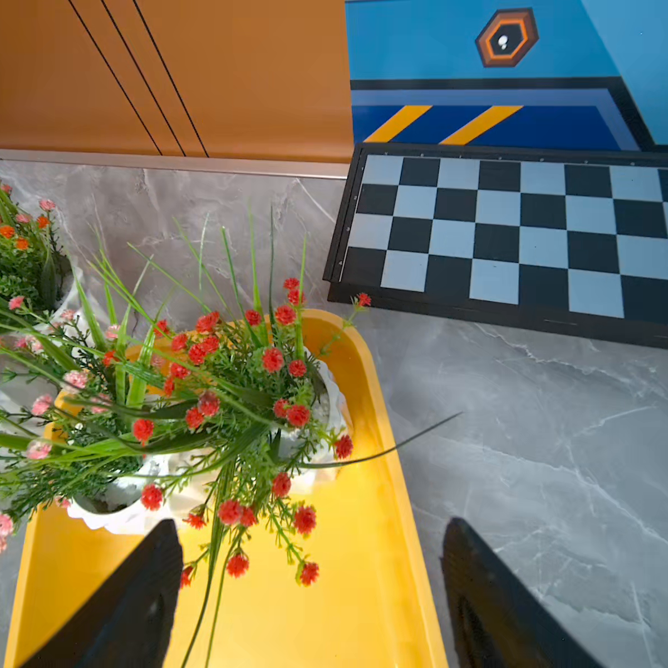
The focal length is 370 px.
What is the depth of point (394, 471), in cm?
22.9
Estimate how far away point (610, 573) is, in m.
0.25
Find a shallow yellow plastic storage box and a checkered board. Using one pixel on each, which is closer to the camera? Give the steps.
Shallow yellow plastic storage box: pixel (361, 618), depth ~ 25.7 cm
Checkered board: pixel (584, 244), depth ~ 30.3 cm
Compare the depths: 25.7 < 30.3
Answer: shallow yellow plastic storage box
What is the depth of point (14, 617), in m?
0.23
